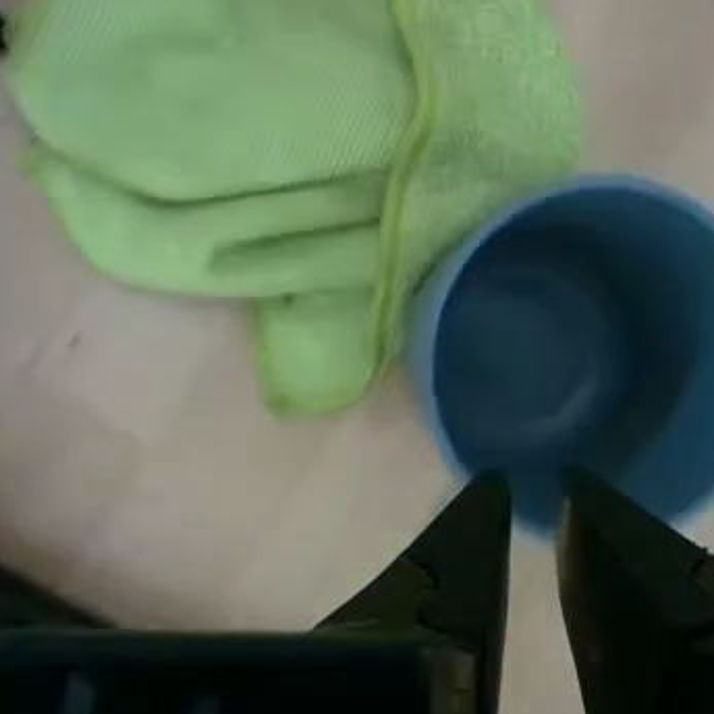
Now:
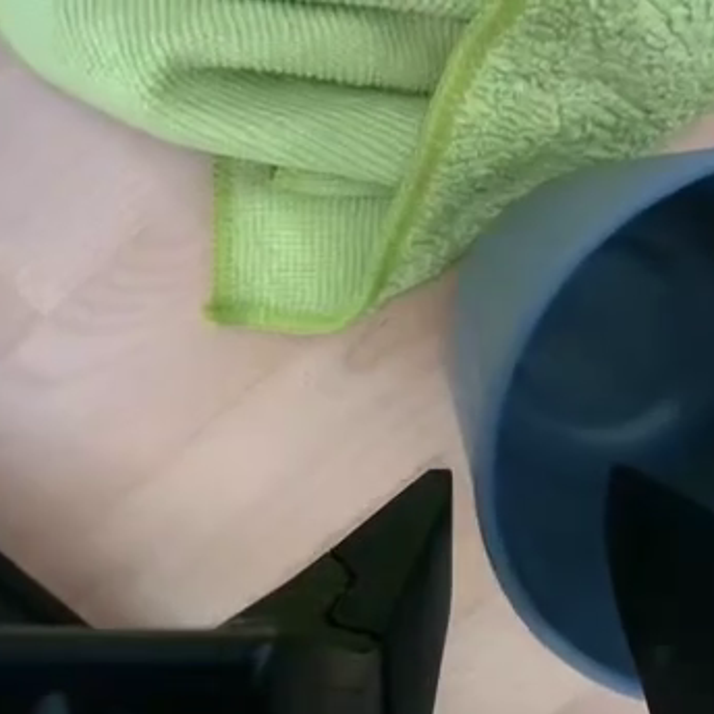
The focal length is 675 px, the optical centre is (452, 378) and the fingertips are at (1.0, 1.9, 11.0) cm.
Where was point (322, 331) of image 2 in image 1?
[349, 402]
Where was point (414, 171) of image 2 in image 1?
[382, 270]
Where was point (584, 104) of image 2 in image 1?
[480, 197]
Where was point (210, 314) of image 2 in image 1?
[270, 410]
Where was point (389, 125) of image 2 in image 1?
[357, 247]
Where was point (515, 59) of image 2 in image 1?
[428, 181]
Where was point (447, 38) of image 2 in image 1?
[380, 182]
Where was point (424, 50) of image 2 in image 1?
[367, 194]
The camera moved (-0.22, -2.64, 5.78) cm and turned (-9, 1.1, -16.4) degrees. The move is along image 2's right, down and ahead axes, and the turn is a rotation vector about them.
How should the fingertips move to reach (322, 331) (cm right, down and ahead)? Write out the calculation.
In image 1: (349, 402)
Lens distortion: small
Without the rotation = (349, 402) rotated by (9, -1.1, 16.4) degrees = (347, 264)
Disparity in y = 264 − 331 = -67 px
Pixels from centre = 264 − 378 = -114 px
Depth = (focal length × move down − pixels from centre × move ahead) / disparity = (675 × (-2.64) − (-114) × 5.78) / (-67) = (-1782 − (-658.92)) / (-67) = -1123.08 / (-67) = 16.8 cm
Right of the camera = (x − centre x) × depth / focal length = (322 − 452) × 16.8 / 675 = -3.2 cm
Down from the camera = (y − centre y) × depth / focal length = (331 − 378) × 16.8 / 675 = -1.2 cm
From the fingertips = (right, down, depth) − fingertips = (-3.2, -1.2, 16.8) − (1.0, 1.9, 11.0) = (-4.2, -3.1, 5.8) cm
If I closed now, would that point be between the fingertips? no
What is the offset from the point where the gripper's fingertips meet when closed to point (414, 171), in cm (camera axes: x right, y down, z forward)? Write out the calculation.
In image 1: (382, 270)
Lens distortion: small
Without the rotation = (382, 270) rotated by (9, -1.1, 16.4) degrees = (416, 140)
Disparity in y = 140 − 171 = -31 px
Pixels from centre = 140 − 378 = -238 px
Depth = (focal length × move down − pixels from centre × move ahead) / disparity = (675 × (-2.64) − (-238) × 5.78) / (-31) = (-1782 − (-1375.64)) / (-31) = -406.36 / (-31) = 13.1 cm
Right of the camera = (x − centre x) × depth / focal length = (414 − 452) × 13.1 / 675 = -0.7 cm
Down from the camera = (y − centre y) × depth / focal length = (171 − 378) × 13.1 / 675 = -4.0 cm
From the fingertips = (right, down, depth) − fingertips = (-0.7, -4.0, 13.1) − (1.0, 1.9, 11.0) = (-1.7, -5.9, 2.1) cm
If I closed now, would that point be between the fingertips? no
